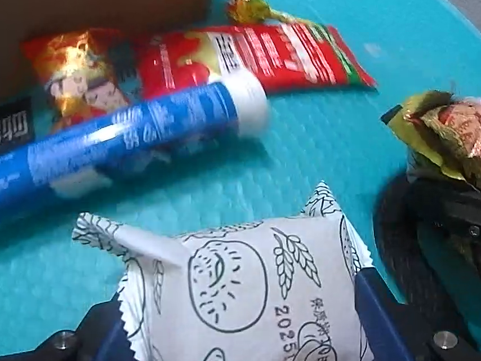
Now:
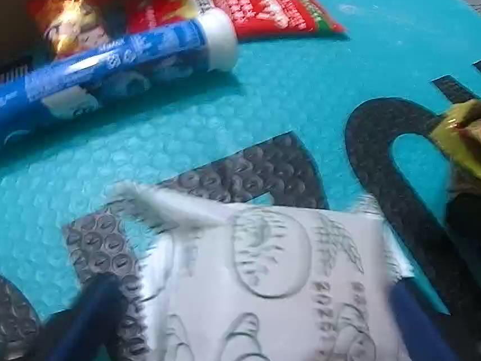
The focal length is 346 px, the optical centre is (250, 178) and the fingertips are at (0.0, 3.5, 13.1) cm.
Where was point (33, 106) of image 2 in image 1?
[40, 190]
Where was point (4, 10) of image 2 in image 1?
out of view
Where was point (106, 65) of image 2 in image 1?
[123, 144]
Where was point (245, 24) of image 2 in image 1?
[272, 77]
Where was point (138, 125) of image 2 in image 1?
[158, 206]
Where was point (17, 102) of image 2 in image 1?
[21, 185]
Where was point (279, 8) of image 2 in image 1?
[306, 54]
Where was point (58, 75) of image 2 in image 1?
[67, 154]
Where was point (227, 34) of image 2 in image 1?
[257, 104]
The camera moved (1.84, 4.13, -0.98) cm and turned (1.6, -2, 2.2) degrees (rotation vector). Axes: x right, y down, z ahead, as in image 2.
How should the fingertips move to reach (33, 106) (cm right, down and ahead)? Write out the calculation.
Same point in image 1: (40, 190)
Lens distortion: too large to triangulate
Estimated depth ≈ 12.4 cm
Right of the camera ≈ -9.2 cm
Down from the camera ≈ -3.1 cm
From the fingertips = (right, down, depth) − fingertips = (-9.2, -3.1, 12.4) − (0.0, 3.5, 13.1) = (-9.2, -6.6, -0.7) cm
Between the fingers? no
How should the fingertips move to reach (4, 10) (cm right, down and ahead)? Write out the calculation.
Same point in image 1: out of view, so can't triangulate
Estimated depth ≈ 14.1 cm
Right of the camera ≈ -13.9 cm
Down from the camera ≈ -9.5 cm
From the fingertips = (right, down, depth) − fingertips = (-13.9, -9.5, 14.1) − (0.0, 3.5, 13.1) = (-13.9, -13.0, 1.0) cm
Between the fingers? no
